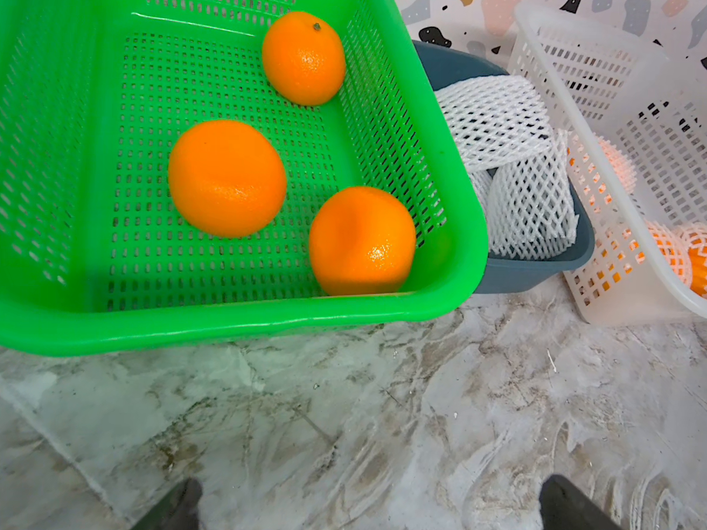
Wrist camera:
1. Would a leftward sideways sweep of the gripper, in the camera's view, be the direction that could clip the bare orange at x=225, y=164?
Yes
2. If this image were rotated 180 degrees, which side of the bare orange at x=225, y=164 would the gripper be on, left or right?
Left
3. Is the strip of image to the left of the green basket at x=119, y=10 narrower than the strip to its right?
Yes
